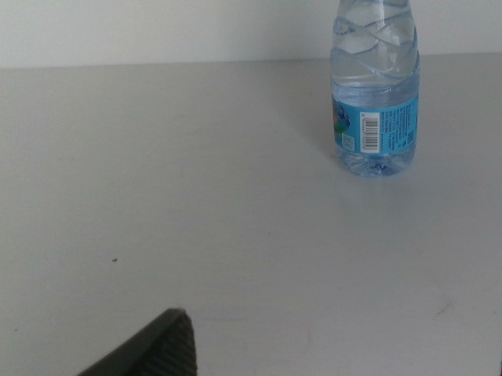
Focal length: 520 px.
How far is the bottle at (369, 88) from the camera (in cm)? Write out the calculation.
Real size ≈ 6.4 cm
Edges: (331, 88), (419, 88)
Size in the image = 419 − 331 = 88 px
Distance = focal length × real size ÷ size in the image = 520 × 6.4 ÷ 88 = 37.8 cm
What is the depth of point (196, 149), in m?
0.466
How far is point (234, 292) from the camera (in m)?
0.318
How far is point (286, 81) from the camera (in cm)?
58.1
